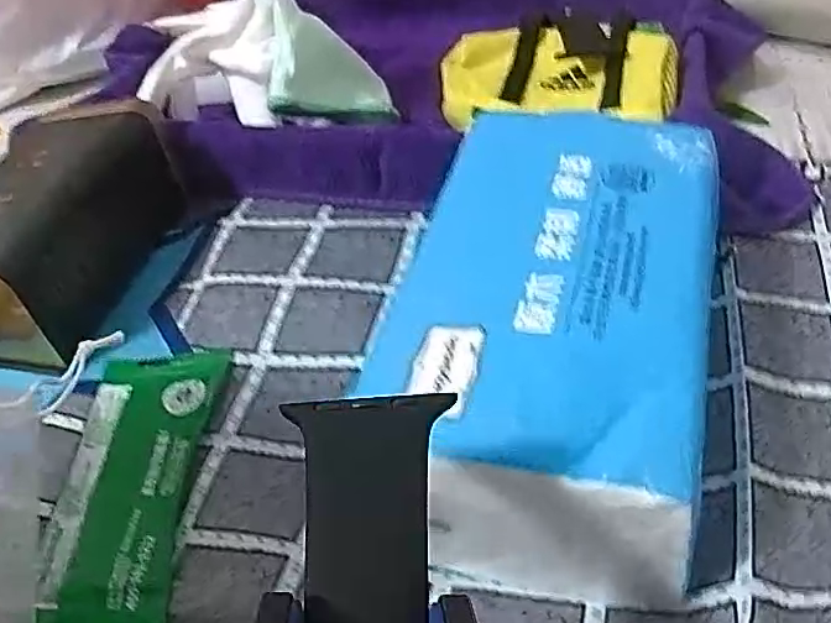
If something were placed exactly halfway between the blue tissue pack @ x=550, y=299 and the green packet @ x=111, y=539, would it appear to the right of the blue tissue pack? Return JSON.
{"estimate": "no"}
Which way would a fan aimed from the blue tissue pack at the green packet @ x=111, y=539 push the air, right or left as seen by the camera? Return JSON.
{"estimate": "left"}
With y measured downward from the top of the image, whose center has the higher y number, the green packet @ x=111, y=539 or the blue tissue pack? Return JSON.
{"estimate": "the green packet"}
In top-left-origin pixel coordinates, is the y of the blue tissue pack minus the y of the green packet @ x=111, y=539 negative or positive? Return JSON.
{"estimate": "negative"}
